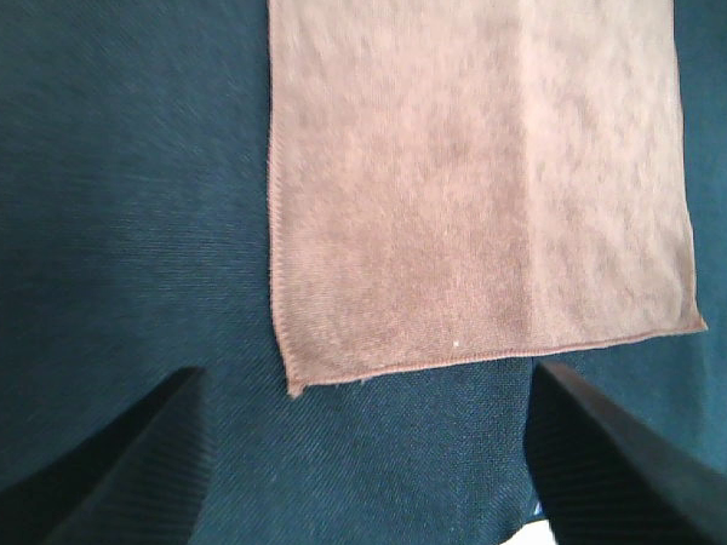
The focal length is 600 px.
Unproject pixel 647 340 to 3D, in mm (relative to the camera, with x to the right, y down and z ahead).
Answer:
(185, 44, 393)

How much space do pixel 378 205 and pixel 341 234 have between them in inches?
0.98

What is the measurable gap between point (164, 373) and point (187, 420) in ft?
0.366

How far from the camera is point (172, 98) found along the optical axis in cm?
21.5

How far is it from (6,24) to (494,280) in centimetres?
23.0

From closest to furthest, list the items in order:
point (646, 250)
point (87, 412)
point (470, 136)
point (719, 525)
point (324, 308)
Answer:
point (719, 525)
point (87, 412)
point (324, 308)
point (470, 136)
point (646, 250)

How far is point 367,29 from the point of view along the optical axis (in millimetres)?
269

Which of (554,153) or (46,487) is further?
(554,153)

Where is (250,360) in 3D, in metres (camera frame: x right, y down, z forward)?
(-0.043, 0.033, 0.228)

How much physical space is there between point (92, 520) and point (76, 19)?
181mm

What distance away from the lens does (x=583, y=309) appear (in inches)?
13.75

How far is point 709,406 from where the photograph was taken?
17.18 inches

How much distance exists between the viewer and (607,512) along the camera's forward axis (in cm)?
8.8

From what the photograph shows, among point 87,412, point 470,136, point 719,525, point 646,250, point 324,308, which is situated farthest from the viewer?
point 646,250

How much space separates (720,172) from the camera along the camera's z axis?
0.468 m

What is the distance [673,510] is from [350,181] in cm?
20.5

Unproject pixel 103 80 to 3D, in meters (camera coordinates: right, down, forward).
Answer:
(-0.088, -0.065, 0.202)

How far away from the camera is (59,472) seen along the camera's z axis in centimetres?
8.0

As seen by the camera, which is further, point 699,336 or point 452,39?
point 699,336

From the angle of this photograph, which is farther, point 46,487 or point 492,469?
point 492,469

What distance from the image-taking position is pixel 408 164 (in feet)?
0.917

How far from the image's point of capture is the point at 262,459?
0.229 m

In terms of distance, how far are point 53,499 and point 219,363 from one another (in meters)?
0.148
